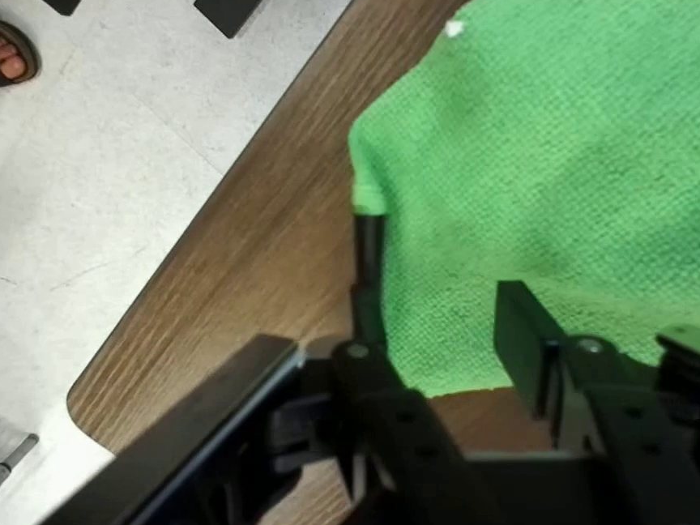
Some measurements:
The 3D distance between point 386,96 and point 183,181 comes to 90.6 cm.
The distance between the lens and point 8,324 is 121.7 cm.
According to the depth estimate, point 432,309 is 15.1 cm from the camera.
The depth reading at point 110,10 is 93.3 cm.
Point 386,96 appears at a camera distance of 17.4 cm.
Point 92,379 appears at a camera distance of 26.6 cm.
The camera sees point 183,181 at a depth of 102.5 cm.
